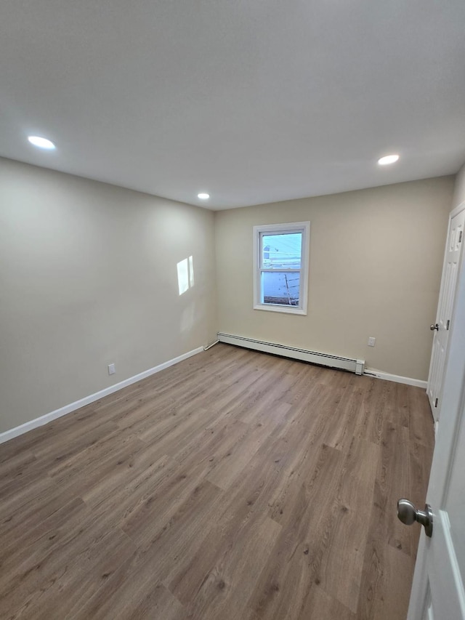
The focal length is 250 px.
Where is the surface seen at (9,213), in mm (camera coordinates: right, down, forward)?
(-1907, -825, 2109)

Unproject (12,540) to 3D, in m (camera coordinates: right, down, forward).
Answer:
(-1.26, 1.32, 1.42)

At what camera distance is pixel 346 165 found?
2.27 metres

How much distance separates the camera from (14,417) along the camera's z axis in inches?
89.0

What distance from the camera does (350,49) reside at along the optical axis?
1.03m

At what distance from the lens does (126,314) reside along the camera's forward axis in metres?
3.12

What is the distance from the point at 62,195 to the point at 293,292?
3.15 meters

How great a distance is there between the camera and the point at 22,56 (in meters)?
1.05

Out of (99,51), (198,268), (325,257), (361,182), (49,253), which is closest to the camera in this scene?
(99,51)

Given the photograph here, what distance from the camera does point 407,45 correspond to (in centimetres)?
101

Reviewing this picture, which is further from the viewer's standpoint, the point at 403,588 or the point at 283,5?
the point at 403,588

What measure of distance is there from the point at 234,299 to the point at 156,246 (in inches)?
65.2

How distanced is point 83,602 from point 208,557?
0.59 m

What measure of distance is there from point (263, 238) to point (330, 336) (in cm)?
186

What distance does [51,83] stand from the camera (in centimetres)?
120

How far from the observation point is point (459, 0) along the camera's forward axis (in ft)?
2.72

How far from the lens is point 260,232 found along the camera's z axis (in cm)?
396

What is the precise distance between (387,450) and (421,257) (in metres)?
2.10

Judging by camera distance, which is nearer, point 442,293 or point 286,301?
point 442,293

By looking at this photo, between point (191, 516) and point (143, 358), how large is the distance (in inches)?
84.6

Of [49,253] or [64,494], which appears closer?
[64,494]

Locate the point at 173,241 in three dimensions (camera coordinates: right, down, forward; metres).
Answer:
(-0.86, -1.00, 3.60)

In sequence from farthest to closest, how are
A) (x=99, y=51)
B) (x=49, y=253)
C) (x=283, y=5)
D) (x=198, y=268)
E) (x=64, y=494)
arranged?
(x=198, y=268) > (x=49, y=253) > (x=64, y=494) > (x=99, y=51) > (x=283, y=5)
